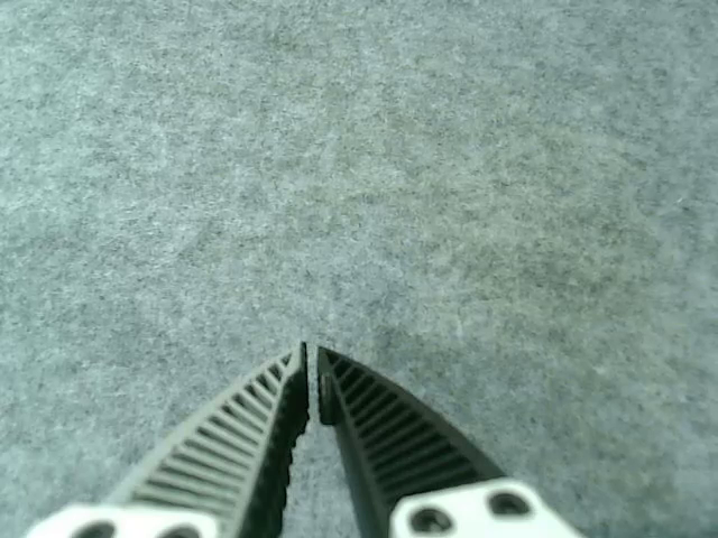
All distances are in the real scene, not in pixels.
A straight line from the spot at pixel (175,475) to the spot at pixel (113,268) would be 122 mm long.
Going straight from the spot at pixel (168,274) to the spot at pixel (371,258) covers 75 mm.
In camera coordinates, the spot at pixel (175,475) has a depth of 86 mm.
